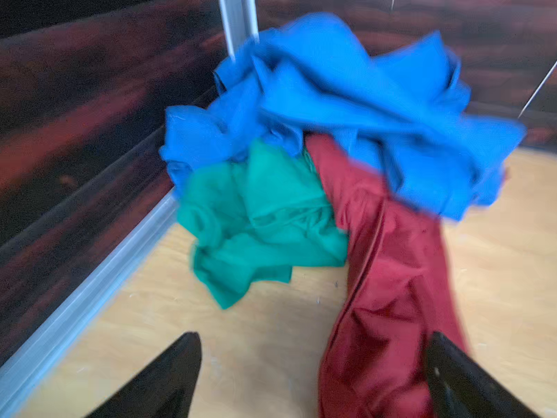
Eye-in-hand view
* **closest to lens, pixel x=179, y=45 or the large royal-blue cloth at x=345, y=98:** the large royal-blue cloth at x=345, y=98
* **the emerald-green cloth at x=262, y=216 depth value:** 227 millimetres
